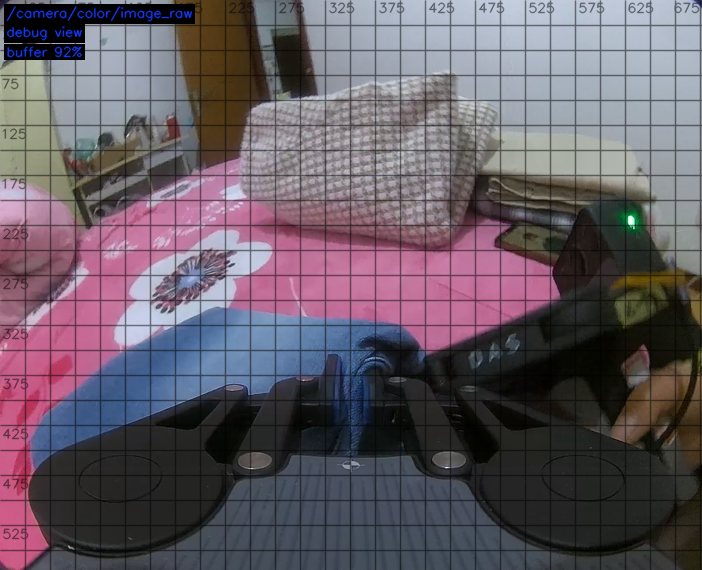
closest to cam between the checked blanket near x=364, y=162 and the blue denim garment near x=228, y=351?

Going with the blue denim garment.

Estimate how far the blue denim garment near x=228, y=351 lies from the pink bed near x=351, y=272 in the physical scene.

Roughly 177 mm.

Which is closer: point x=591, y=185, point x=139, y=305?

That's point x=591, y=185.

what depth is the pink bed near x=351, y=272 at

345 mm or so.

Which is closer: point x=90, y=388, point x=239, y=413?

Point x=239, y=413 is nearer.

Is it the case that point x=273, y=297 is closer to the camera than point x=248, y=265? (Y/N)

Y

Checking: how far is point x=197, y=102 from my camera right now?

Around 1791 mm.

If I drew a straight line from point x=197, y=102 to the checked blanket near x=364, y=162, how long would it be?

About 2112 mm, straight-line.

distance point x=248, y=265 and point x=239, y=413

Just about 344 mm.

